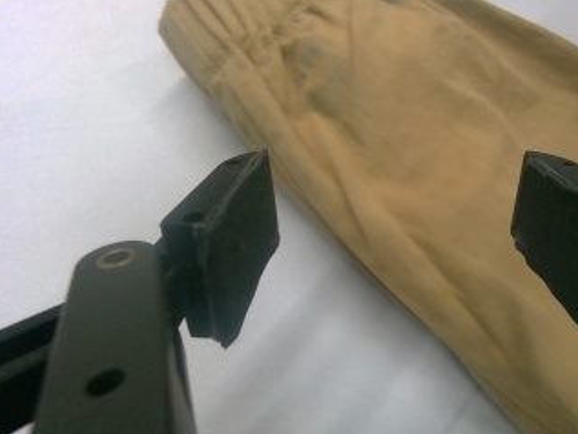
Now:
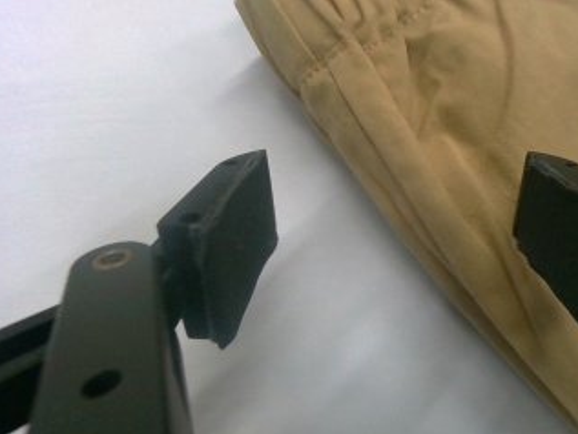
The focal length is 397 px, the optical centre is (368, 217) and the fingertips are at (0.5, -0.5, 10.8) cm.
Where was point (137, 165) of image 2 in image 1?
[93, 159]
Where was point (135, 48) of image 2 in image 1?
[92, 72]
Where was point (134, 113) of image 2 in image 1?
[90, 121]
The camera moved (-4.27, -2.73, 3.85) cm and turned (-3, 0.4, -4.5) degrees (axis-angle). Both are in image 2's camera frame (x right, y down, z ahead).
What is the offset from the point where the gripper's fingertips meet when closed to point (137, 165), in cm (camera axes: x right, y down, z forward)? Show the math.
Same point in image 1: (93, 159)
Lens distortion: small
Corrected for the turn = (93, 159) rotated by (3, -0.4, 4.5) degrees = (92, 115)
Disparity in y = 115 − 165 = -50 px
Pixels from centre = 115 − 217 = -102 px
Depth = (focal length × move down − pixels from centre × move ahead) / disparity = (397 × (-2.73) − (-102) × 3.85) / (-50) = (-1083.81 − (-392.7)) / (-50) = -691.11 / (-50) = 13.8 cm
Right of the camera = (x − centre x) × depth / focal length = (137 − 368) × 13.8 / 397 = -8.0 cm
Down from the camera = (y − centre y) × depth / focal length = (165 − 217) × 13.8 / 397 = -1.8 cm
From the fingertips = (right, down, depth) − fingertips = (-8.0, -1.8, 13.8) − (0.5, -0.5, 10.8) = (-8.5, -1.3, 3.0) cm
Is that point where the fingertips would close? no
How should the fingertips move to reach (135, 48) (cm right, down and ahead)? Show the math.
Same point in image 1: (92, 72)
Lens distortion: small
Corrected for the turn = (92, 72) rotated by (3, -0.4, 4.5) degrees = (95, 25)
Disparity in x = 95 − 135 = -40 px
Pixels from centre = 95 − 368 = -273 px
Depth = (focal length × move right − pixels from centre × move ahead) / disparity = (397 × (-4.27) − (-273) × 3.85) / (-40) = (-1695.19 − (-1051.05)) / (-40) = -644.14 / (-40) = 16.1 cm
Right of the camera = (x − centre x) × depth / focal length = (135 − 368) × 16.1 / 397 = -9.4 cm
Down from the camera = (y − centre y) × depth / focal length = (48 − 217) × 16.1 / 397 = -6.9 cm
From the fingertips = (right, down, depth) − fingertips = (-9.4, -6.9, 16.1) − (0.5, -0.5, 10.8) = (-9.9, -6.4, 5.3) cm
Is that point where the fingertips would close? no
